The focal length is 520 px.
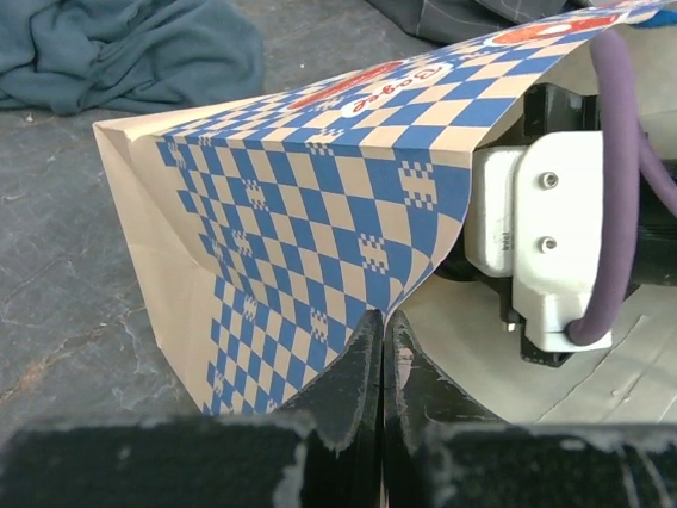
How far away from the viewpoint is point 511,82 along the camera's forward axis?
0.135 m

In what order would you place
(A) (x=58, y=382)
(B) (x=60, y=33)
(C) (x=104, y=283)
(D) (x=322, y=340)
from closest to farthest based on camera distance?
1. (D) (x=322, y=340)
2. (A) (x=58, y=382)
3. (C) (x=104, y=283)
4. (B) (x=60, y=33)

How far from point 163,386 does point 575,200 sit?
0.988 ft

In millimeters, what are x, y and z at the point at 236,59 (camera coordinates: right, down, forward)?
(-93, -180, 489)

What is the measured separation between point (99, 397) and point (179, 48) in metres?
0.296

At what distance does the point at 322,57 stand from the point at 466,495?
58.4cm

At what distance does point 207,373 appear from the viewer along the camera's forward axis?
282 mm

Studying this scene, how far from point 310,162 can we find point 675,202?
12.7 centimetres

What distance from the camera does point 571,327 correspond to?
14.8cm

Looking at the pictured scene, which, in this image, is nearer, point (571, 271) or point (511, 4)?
point (571, 271)

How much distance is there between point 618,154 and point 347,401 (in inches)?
3.33

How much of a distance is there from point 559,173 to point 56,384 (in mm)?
334

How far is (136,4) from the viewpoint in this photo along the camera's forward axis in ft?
1.456

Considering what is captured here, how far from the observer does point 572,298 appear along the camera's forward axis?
15.1cm

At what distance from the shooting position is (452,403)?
8.1cm

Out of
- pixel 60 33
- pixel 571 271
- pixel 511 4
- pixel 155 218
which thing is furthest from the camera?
pixel 511 4

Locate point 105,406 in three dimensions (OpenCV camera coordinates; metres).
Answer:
(-0.149, 0.098, 0.347)

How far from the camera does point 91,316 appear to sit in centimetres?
37.5

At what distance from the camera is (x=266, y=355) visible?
0.229m

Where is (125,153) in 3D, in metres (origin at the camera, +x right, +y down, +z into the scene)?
(-0.106, -0.051, 0.271)

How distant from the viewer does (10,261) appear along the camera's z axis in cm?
38.3

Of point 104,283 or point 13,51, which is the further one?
point 13,51

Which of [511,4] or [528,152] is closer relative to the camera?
[528,152]
